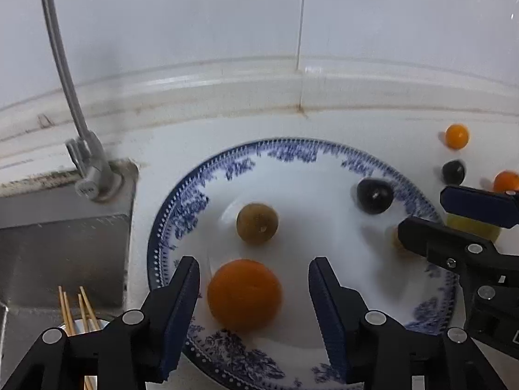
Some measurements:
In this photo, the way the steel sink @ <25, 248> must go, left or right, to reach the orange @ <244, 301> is right.
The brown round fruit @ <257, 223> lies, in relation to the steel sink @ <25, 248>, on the right side of it in the image.
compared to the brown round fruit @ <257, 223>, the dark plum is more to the right in this shot.
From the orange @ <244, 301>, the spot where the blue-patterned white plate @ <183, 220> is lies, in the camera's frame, 45 millimeters left, 35 millimeters up and 61 millimeters forward.
